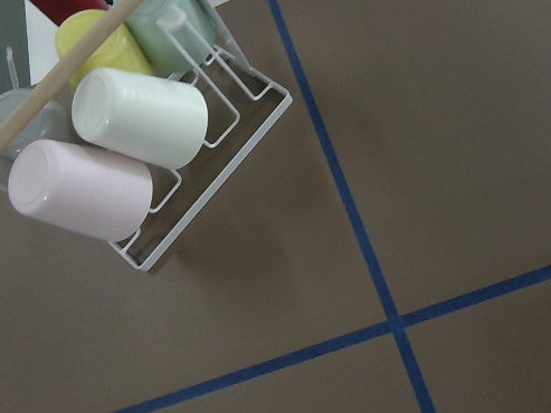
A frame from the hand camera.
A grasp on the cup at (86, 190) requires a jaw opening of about 64 millimeters.
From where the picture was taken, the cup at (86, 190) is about 376 millimeters away.
